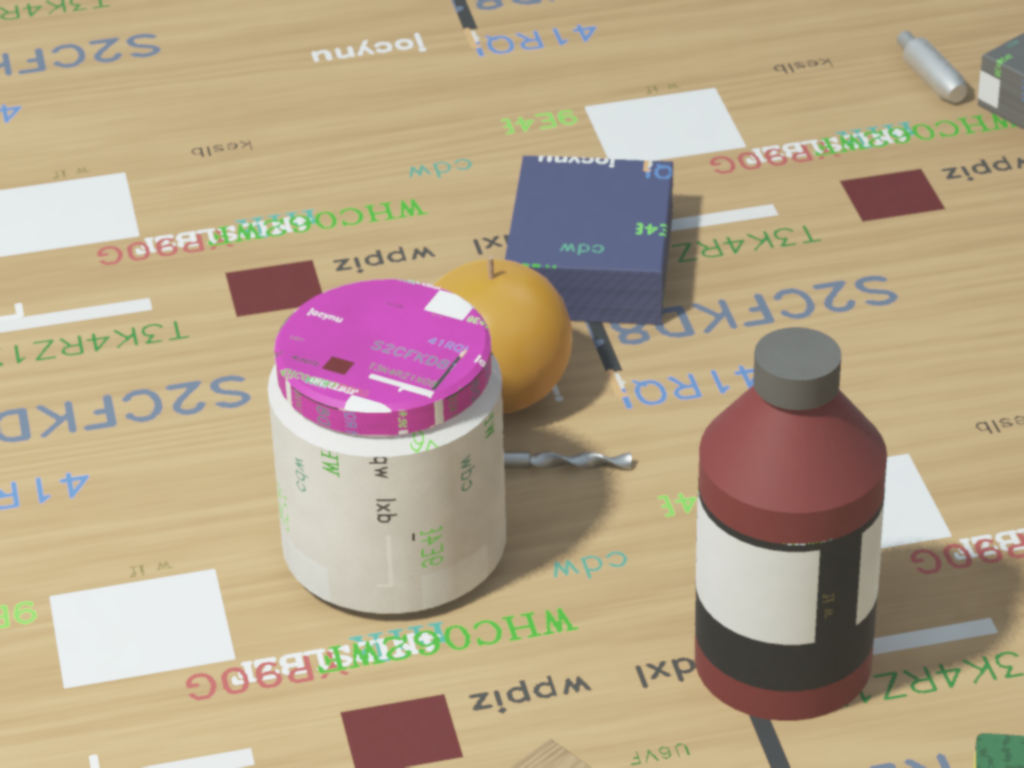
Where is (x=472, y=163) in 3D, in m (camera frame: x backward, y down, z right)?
(-1.376, -0.102, -0.018)

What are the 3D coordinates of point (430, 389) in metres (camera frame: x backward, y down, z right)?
(-1.078, 0.002, -0.030)

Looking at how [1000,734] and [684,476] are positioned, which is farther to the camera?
[684,476]

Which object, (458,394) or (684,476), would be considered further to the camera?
(684,476)

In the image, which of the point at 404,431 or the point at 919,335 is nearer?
the point at 404,431

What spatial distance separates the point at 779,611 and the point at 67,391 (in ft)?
1.153

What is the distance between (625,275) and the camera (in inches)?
49.63

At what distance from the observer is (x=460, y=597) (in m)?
1.142

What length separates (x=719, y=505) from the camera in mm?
1040

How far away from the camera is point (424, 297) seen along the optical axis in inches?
44.17

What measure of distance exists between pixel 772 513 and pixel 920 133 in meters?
0.409

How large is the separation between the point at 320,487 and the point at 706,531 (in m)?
0.147

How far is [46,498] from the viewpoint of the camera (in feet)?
3.917

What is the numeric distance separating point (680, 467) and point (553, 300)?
85mm

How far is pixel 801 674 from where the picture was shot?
42.19 inches

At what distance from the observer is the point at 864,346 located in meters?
1.261

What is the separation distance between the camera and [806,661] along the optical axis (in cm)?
106.8
